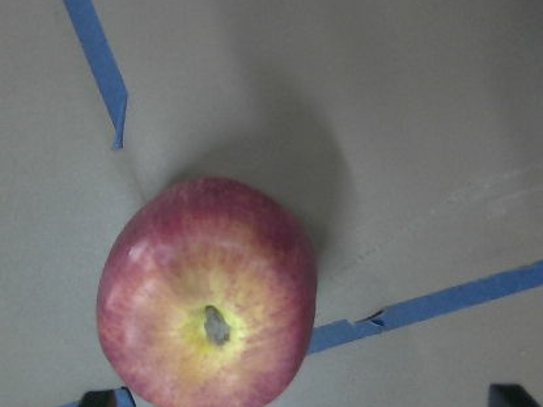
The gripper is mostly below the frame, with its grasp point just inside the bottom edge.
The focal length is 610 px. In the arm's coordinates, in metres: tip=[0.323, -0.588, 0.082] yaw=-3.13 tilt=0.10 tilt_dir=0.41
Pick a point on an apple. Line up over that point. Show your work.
Apple: at (206, 293)
Going straight down, the gripper lands at: (301, 355)
Gap right in the picture ~ -0.028 m
Gap up in the picture ~ 0.021 m
Picture right, in the arm's axes = (cos(yaw), sin(yaw)) = (cos(-3.13), sin(-3.13)) = (-1.000, -0.012)
Picture up, in the arm's axes = (-sin(yaw), cos(yaw)) = (0.012, -1.000)
Move = gap right * picture right + gap up * picture up = -0.028 * (-1.000, -0.012) + 0.021 * (0.012, -1.000) = (0.028, -0.021) m
Target = tip + move = (0.323, -0.588) + (0.028, -0.021) = (0.351, -0.609) m
Distance to move = sqrt(0.028**2 + (-0.021)**2) = 0.035 m
Lined up before the move (within 0.02 m)? 0.035 >= 0.02, so no
